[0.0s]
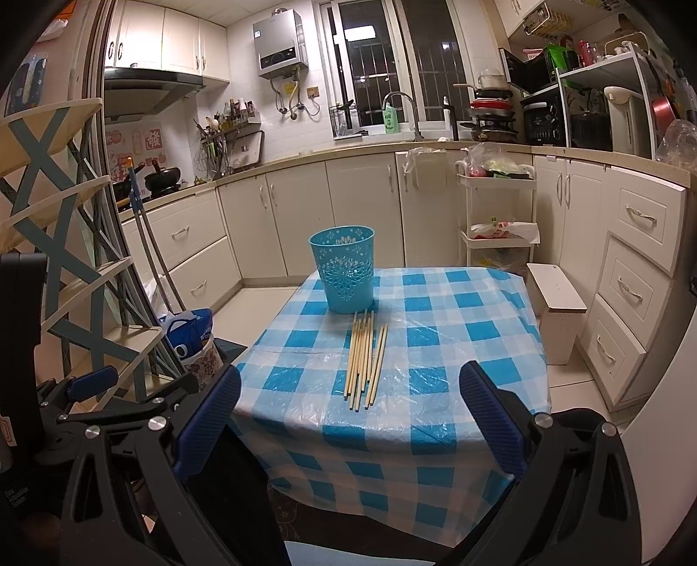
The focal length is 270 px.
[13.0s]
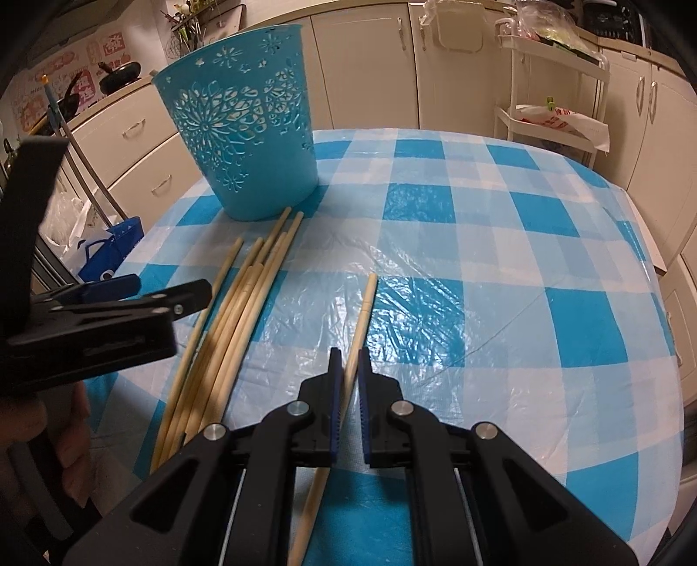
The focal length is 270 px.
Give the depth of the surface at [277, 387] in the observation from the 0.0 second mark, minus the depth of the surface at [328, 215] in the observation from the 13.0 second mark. 180 mm
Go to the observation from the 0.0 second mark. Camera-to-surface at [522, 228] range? 968 mm
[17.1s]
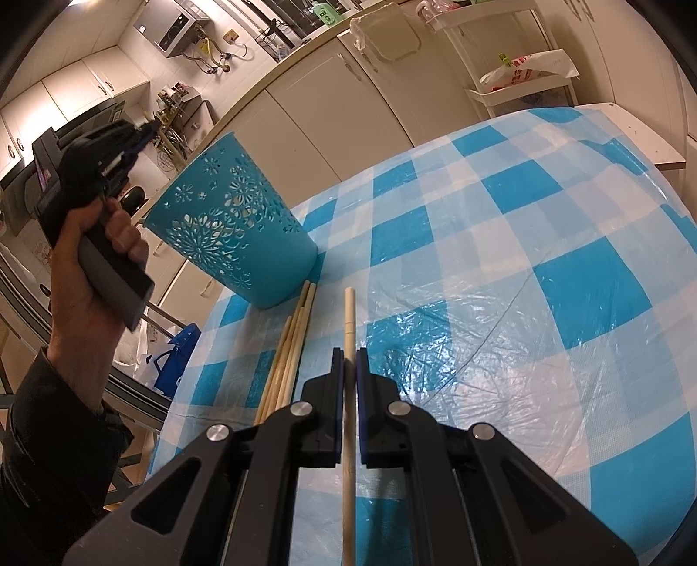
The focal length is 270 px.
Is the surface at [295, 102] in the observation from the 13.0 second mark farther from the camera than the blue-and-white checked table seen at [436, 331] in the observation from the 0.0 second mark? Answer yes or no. no
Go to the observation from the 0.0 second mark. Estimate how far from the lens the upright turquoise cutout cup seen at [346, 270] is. 512 mm
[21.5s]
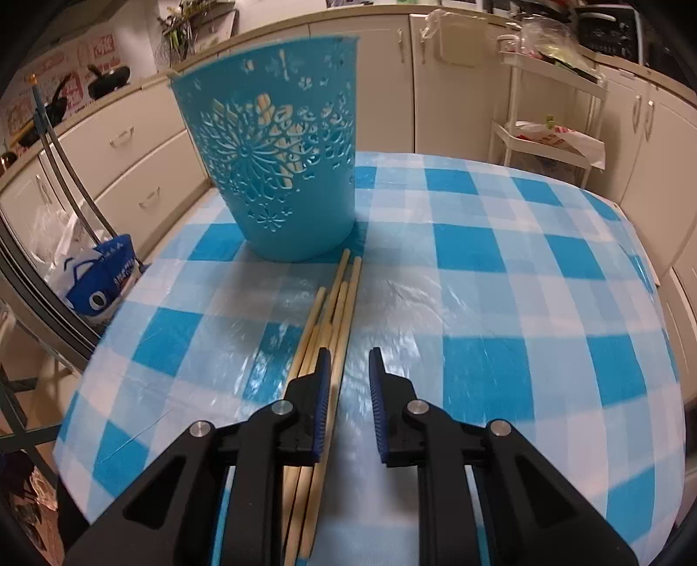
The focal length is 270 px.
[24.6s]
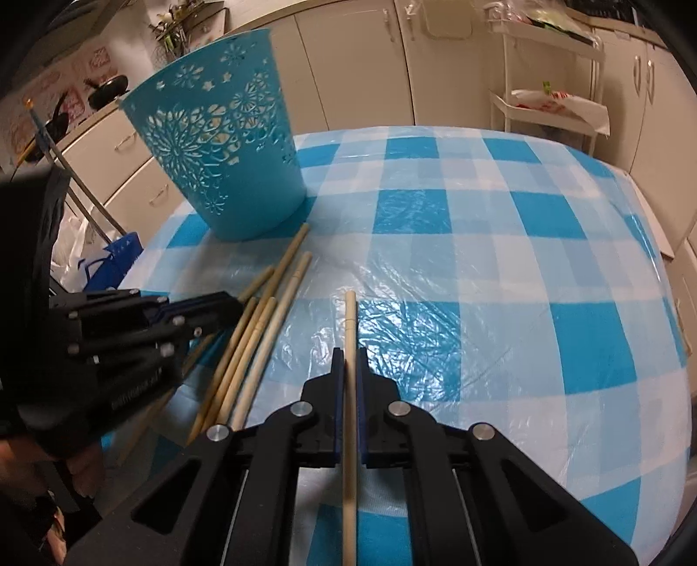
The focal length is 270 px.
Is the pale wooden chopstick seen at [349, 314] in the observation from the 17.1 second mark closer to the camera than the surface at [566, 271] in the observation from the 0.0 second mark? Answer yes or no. yes
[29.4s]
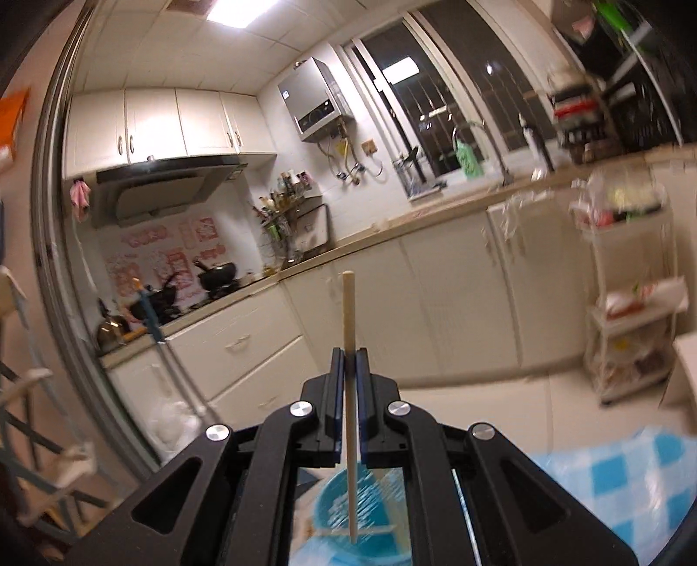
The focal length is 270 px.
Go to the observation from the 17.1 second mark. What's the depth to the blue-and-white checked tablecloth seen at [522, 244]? 141 mm
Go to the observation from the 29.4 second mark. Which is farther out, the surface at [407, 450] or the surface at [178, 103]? the surface at [178, 103]
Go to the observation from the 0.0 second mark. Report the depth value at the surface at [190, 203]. 1280 mm
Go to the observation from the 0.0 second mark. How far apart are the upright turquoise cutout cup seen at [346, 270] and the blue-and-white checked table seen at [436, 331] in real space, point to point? 204 mm
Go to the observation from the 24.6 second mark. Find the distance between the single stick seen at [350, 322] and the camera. 145 mm
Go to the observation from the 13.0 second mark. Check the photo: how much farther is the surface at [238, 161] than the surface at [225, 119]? 31 mm
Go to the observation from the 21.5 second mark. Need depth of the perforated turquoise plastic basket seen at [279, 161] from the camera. 139 mm
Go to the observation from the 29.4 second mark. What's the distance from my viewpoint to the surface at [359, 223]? 1709 mm
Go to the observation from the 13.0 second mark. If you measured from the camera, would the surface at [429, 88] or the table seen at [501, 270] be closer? the table seen at [501, 270]
